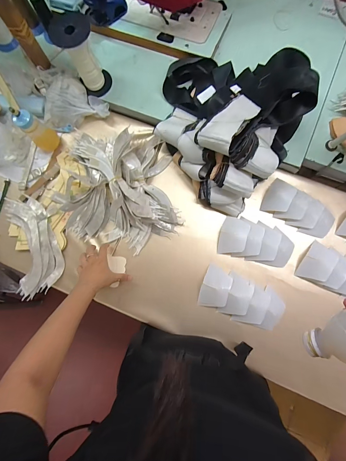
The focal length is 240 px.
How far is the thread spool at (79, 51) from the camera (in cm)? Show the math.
Edges: (64, 12), (97, 97)
Actual span ≈ 23.7 cm
Apparent span = √((97 - 64)² + (97 - 12)²) = 91 px
Depth = focal length × actual span / apparent span = 240 × 23.7 / 91 = 62.5 cm
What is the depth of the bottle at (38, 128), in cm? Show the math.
Edges: (11, 110), (59, 145)
Actual span ≈ 16.0 cm
Apparent span = √((59 - 11)² + (145 - 110)²) = 59 px
Depth = focal length × actual span / apparent span = 240 × 16.0 / 59 = 65.1 cm
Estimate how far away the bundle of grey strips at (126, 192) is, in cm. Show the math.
Edges: (53, 200), (169, 200)
Actual span ≈ 31.2 cm
Apparent span = 169 - 53 = 116 px
Depth = focal length × actual span / apparent span = 240 × 31.2 / 116 = 64.6 cm
